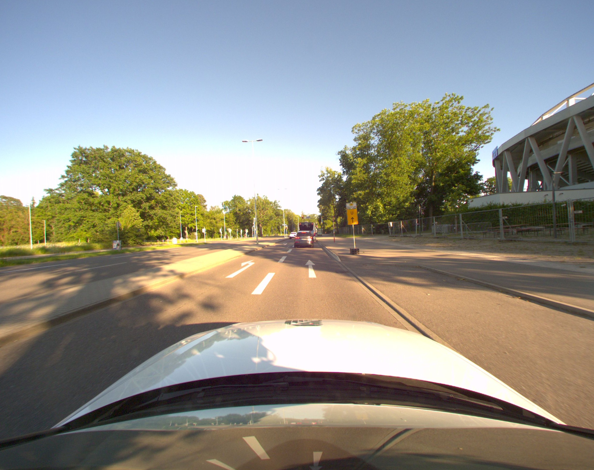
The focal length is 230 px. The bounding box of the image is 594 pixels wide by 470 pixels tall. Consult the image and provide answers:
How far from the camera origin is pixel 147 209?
1913 inches

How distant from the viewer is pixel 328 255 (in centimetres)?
1468

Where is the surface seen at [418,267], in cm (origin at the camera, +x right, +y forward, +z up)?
(440, 816, -116)

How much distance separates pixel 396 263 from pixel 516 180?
76554 millimetres

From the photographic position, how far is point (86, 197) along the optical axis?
40.9m

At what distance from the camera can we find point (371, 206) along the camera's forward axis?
41079mm

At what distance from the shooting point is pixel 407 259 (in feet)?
31.7

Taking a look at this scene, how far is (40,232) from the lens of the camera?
8118cm

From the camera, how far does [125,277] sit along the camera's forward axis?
782 centimetres

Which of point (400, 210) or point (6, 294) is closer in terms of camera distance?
point (6, 294)

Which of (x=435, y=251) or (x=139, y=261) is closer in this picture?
(x=435, y=251)

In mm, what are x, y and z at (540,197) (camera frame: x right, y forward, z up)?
(23833, 21829, 3605)

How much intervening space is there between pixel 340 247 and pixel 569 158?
239 feet

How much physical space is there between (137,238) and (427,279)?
40.6 metres

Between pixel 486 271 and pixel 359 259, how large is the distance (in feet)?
17.9

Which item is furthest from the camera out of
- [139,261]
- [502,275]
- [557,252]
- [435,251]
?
[139,261]

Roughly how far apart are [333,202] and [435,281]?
2278 inches

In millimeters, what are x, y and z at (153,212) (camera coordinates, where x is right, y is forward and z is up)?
(-29881, 48160, 4627)

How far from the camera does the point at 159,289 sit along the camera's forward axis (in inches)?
251

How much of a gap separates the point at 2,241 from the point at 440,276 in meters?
128

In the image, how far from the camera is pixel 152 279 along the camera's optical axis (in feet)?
23.5

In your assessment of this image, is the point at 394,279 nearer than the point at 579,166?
Yes

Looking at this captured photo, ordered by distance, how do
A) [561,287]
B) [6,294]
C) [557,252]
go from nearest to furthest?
1. [561,287]
2. [6,294]
3. [557,252]
